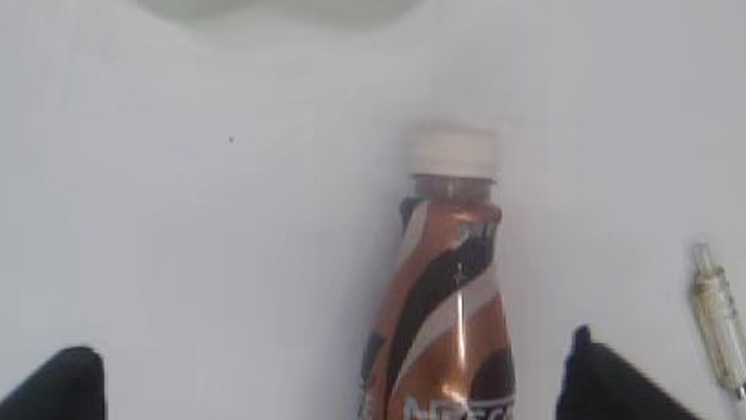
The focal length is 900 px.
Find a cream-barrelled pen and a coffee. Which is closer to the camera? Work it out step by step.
Cream-barrelled pen: pixel (737, 356), depth ≈ 35.9 cm
Coffee: pixel (442, 387), depth ≈ 31.0 cm
Compare the depths: 31.0 < 35.9
Closer: coffee
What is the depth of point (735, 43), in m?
0.361
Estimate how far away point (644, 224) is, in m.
0.364
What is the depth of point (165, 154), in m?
0.358
